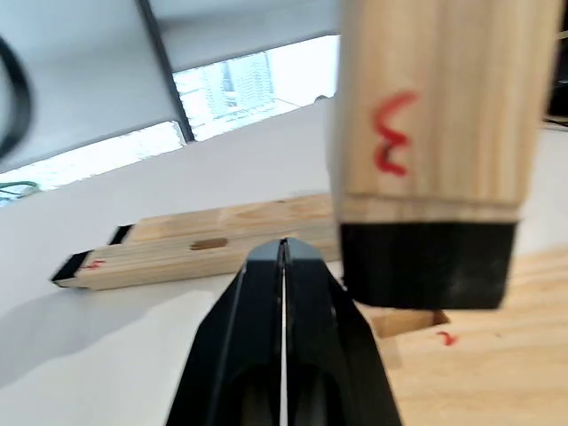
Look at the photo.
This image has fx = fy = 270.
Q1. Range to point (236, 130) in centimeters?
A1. 48.6 centimeters

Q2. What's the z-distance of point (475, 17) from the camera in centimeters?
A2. 5.5 centimeters

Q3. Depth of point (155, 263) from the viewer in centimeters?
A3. 21.5 centimeters

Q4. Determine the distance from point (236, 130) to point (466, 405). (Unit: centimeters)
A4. 47.8 centimeters

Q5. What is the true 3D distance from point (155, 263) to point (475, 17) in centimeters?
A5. 22.5 centimeters

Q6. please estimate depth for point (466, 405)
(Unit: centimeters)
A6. 11.3 centimeters

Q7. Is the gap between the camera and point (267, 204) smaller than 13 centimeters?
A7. no

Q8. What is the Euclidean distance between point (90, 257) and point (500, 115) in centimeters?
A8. 28.3 centimeters

